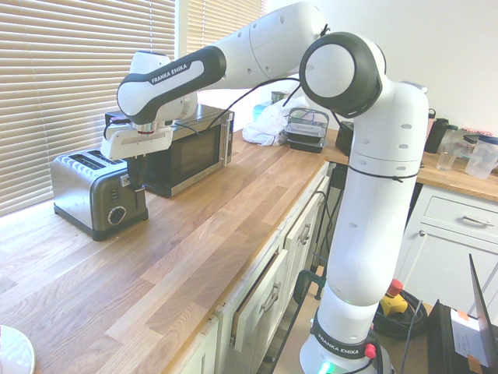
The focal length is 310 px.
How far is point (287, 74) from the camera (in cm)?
54.1
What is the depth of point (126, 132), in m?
0.73
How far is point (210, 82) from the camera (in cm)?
54.6
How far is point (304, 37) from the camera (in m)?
0.48
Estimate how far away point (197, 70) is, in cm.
53.8
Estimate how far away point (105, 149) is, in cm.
72.7
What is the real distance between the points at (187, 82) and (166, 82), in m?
0.04
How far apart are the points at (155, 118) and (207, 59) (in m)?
0.18
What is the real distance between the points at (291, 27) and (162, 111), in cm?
30.1
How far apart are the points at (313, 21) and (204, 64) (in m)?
0.19
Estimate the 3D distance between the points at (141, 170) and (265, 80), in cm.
45.9
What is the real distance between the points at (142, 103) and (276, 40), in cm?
27.9
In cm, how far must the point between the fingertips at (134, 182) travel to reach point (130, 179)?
1.5
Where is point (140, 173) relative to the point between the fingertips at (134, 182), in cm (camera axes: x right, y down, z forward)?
2.2, -2.5, -1.4
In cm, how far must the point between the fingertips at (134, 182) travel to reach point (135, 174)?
3.9
